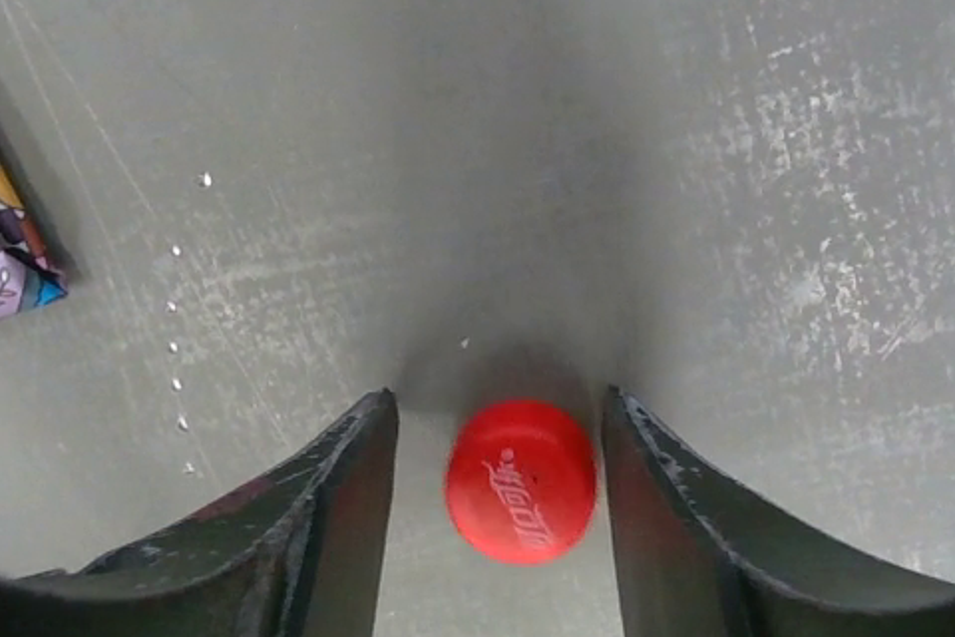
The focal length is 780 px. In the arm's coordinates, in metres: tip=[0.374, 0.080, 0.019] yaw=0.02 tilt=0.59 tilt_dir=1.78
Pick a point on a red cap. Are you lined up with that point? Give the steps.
Red cap: pixel (524, 466)
Spot straight below the gripper: (501, 409)
Offset right in the image ≈ 0.006 m
Offset up in the image ≈ -0.007 m
Image right, in the arm's axes = (cos(yaw), sin(yaw)) = (cos(0.02), sin(0.02)) = (1.000, 0.020)
Image up, in the arm's axes = (-sin(yaw), cos(yaw)) = (-0.020, 1.000)
Move = offset right × image right + offset up × image up = 0.006 × (1.000, 0.020) + (-0.007) × (-0.020, 1.000) = (0.006, -0.007) m
New position = tip + move = (0.374, 0.080) + (0.006, -0.007) = (0.380, 0.073) m
Length of the move = √(0.006² + (-0.007)²) = 0.009 m
Lined up (within 0.02 m)? 0.009 < 0.02, so yes
